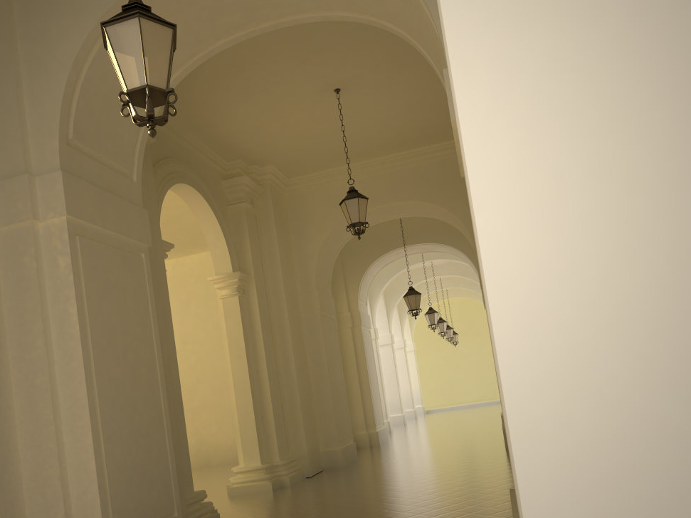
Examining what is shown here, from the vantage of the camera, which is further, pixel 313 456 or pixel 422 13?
pixel 313 456

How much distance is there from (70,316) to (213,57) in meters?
5.06

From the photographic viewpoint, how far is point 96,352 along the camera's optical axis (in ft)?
19.1

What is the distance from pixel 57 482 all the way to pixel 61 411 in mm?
642

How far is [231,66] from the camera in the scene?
9.73m

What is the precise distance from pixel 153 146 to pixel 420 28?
5.62 m

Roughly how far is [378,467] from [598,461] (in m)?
12.8

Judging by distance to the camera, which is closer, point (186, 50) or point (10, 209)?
point (10, 209)

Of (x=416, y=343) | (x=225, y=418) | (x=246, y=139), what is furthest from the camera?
(x=416, y=343)

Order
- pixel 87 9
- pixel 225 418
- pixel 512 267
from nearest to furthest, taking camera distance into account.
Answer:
pixel 512 267, pixel 87 9, pixel 225 418

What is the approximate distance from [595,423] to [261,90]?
34.8 feet

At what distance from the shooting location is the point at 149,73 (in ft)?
12.9

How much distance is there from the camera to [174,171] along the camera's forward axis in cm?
1081

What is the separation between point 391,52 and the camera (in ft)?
32.9

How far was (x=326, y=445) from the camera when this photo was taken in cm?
1340

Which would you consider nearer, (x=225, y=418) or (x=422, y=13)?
(x=422, y=13)

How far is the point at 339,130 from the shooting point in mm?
12448

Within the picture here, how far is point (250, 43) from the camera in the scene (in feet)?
30.3

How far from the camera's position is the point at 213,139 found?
39.3 feet

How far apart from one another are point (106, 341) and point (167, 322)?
2.79 metres

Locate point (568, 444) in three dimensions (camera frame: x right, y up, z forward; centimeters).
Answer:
(15, -12, 41)

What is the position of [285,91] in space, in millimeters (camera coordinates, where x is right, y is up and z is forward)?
(-985, 2680, 10680)

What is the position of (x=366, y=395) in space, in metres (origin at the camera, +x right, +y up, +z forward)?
(0.63, -3.99, 17.88)
